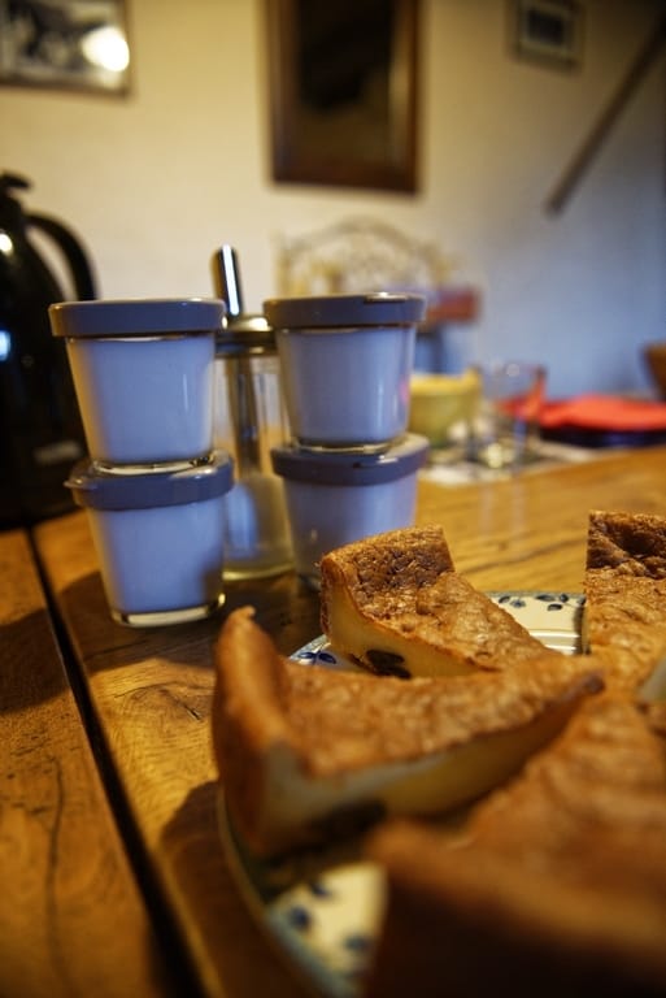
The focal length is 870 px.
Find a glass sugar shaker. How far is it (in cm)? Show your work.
Pixel: (249, 432)
Endpoints: (231, 247), (262, 575)
Size in the image = sqrt((262 - 231)**2 + (575 - 247)**2) = 329 px
Actual size ~ 16.1 cm
Distance from the camera = focal length * actual size / size in the image = 870 * 16.1 / 329 = 42.6 cm
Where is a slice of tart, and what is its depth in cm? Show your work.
Pixel: (369, 737)
Endpoints: (217, 753), (599, 686)
Size in the image = sqrt((599 - 217)**2 + (753 - 686)**2) = 388 px
Actual size ~ 11.0 cm
Distance from the camera = focal length * actual size / size in the image = 870 * 11.0 / 388 = 24.7 cm
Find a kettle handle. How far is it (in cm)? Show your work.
Pixel: (69, 254)
Endpoints: (38, 213), (96, 295)
Size in the image = sqrt((96 - 38)**2 + (295 - 213)**2) = 100 px
Actual size ~ 6.4 cm
Distance from the camera = focal length * actual size / size in the image = 870 * 6.4 / 100 = 55.7 cm
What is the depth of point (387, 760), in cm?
23.7
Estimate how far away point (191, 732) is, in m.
0.295
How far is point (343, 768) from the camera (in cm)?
23.2
